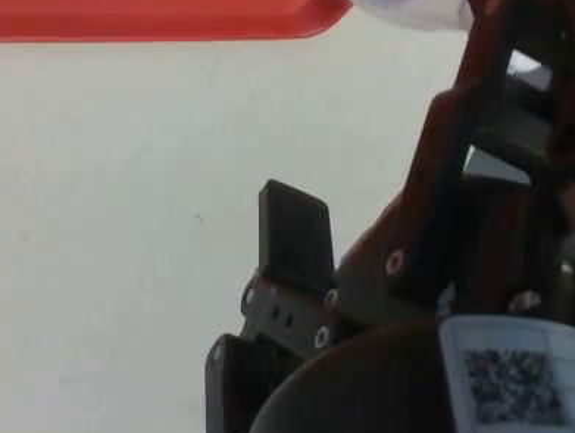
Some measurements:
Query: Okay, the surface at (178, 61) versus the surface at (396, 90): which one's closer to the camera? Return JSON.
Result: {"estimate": "surface at (178, 61)"}
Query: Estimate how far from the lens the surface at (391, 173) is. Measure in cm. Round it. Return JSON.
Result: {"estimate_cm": 74}
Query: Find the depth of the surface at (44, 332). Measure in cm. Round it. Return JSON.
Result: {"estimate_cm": 61}
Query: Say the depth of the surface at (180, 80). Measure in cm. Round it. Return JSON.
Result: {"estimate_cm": 53}
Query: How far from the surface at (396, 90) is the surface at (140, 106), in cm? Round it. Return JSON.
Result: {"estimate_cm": 22}
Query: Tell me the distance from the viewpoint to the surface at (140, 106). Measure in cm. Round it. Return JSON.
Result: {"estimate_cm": 53}
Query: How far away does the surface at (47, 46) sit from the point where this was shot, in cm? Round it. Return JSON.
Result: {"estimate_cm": 46}
